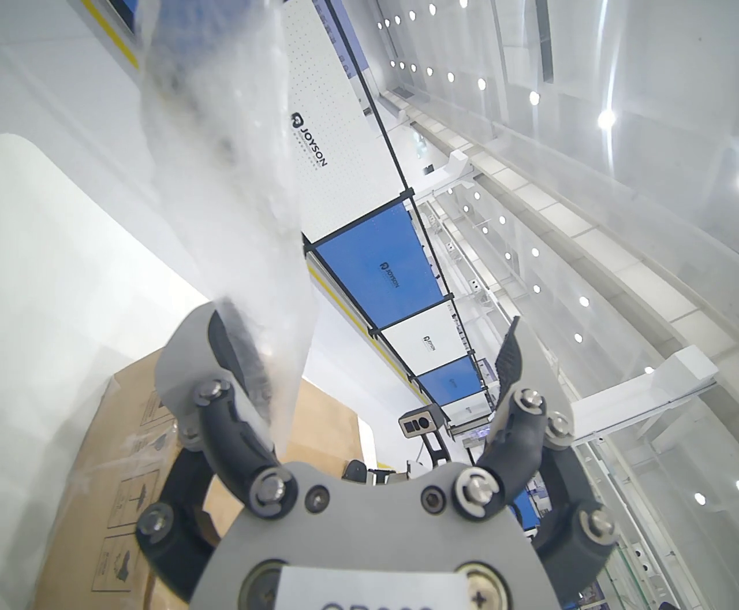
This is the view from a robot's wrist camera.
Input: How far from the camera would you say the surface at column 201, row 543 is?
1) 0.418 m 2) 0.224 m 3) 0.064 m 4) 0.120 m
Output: 3)
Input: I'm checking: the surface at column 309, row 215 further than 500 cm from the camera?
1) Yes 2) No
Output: 2)
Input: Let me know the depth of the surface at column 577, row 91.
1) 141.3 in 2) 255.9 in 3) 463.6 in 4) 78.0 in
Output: 1)
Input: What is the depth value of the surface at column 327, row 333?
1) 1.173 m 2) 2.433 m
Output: 2)
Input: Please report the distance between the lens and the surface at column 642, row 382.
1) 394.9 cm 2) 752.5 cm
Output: 1)
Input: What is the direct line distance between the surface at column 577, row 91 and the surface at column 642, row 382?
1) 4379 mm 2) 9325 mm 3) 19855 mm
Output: 1)
